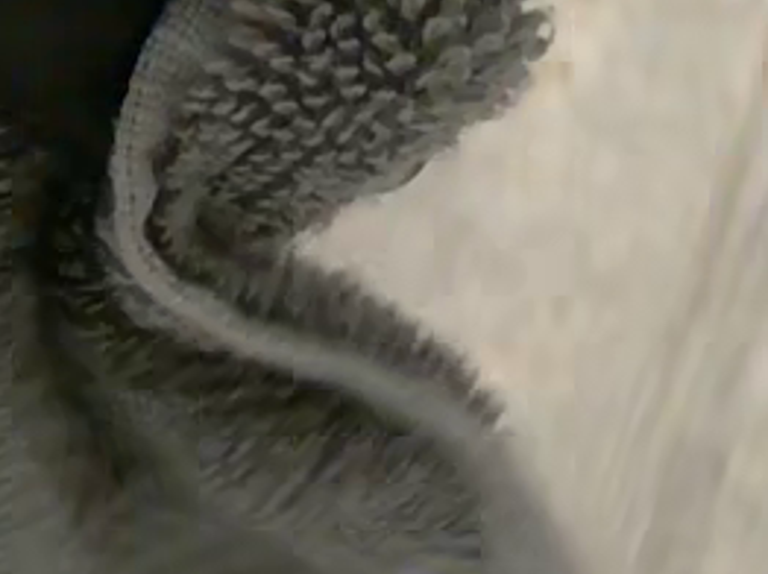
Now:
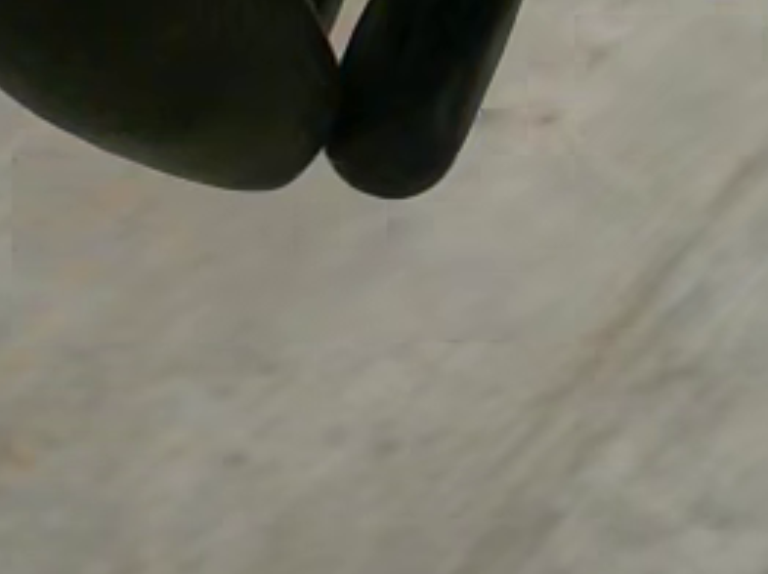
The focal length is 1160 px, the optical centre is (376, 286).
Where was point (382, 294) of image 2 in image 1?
[467, 297]
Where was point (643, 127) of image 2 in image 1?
[660, 42]
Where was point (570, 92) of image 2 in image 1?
[574, 36]
